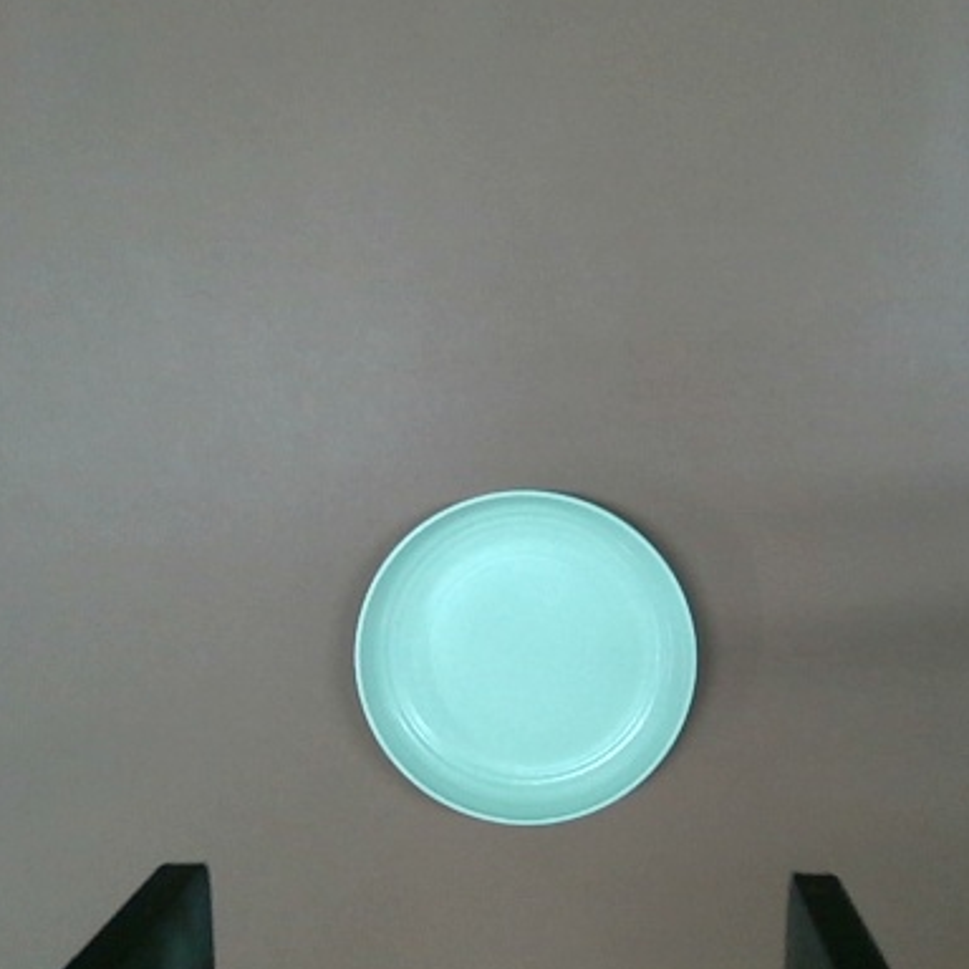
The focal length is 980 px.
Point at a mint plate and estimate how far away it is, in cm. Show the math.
Position in the image: (523, 659)
Endpoints: (354, 657), (697, 657)
Size in the image = 697 − 354 = 343 px
Real size ≈ 20.3 cm
Distance = focal length × real size / size in the image = 980 × 20.3 / 343 = 58.0 cm
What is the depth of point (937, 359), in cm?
57.2
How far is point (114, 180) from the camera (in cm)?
56.3
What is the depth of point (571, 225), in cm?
56.5
